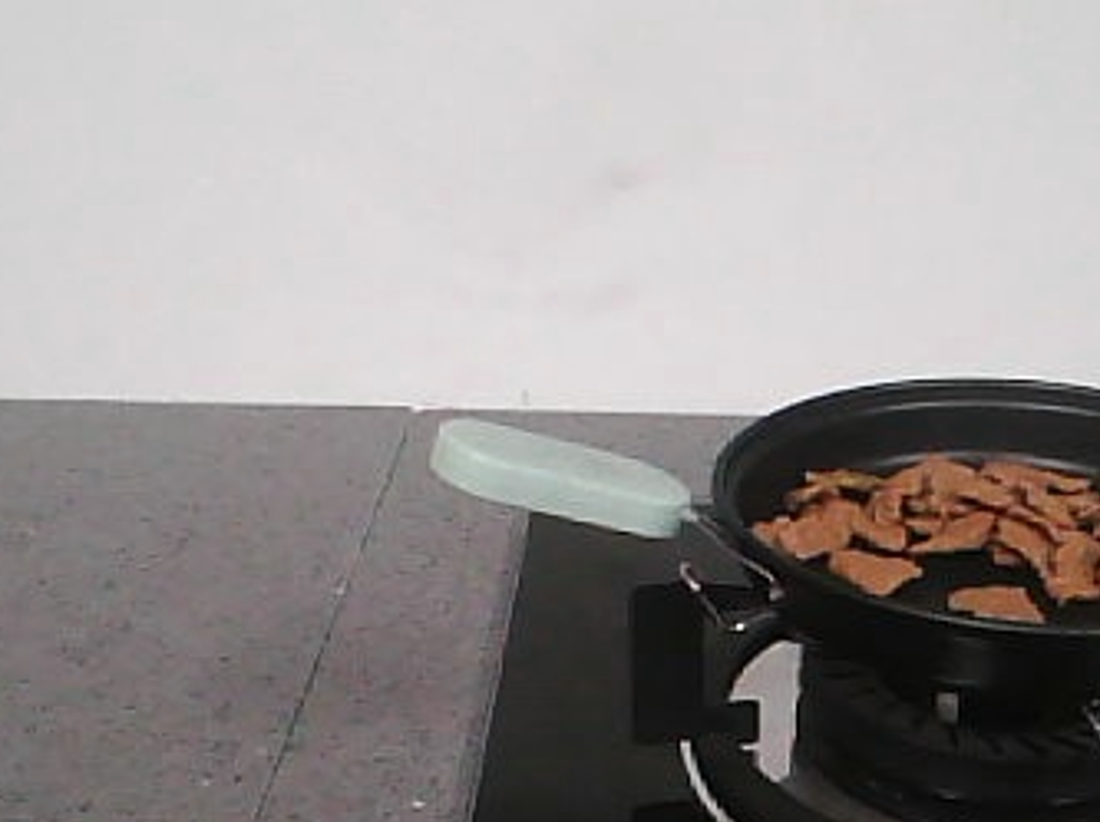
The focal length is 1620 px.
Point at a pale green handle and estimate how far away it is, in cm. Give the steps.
Position in the image: (500, 463)
Opposite edges: (433, 447), (693, 511)
Apparent span = √((693 - 433)² + (511 - 447)²) = 268 px
Real span ≈ 6.5 cm
Distance = focal length · real span / apparent span = 1620 · 6.5 / 268 = 39.3 cm
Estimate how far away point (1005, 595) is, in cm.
42.2
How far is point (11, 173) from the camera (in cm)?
66.5
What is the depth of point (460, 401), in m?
0.72
